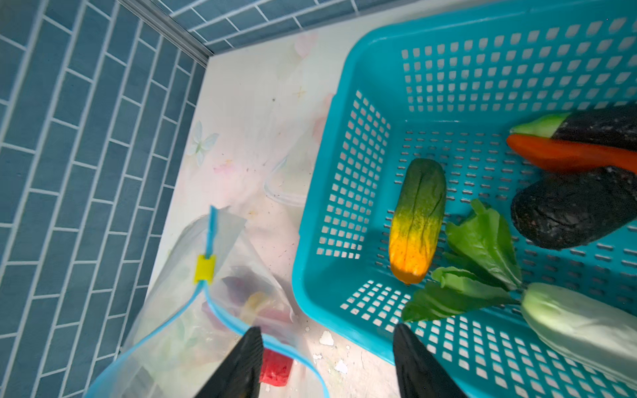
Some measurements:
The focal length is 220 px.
If the carrot were slid right in the camera's view with the gripper held still, would the two get closer?
=> No
Would panning the wrist camera slightly right bring the carrot nearer the image centre?
=> Yes
Would a gripper starting at the right edge of the image have more or less risk of hitting the long dark eggplant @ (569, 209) than one at the left edge?
=> More
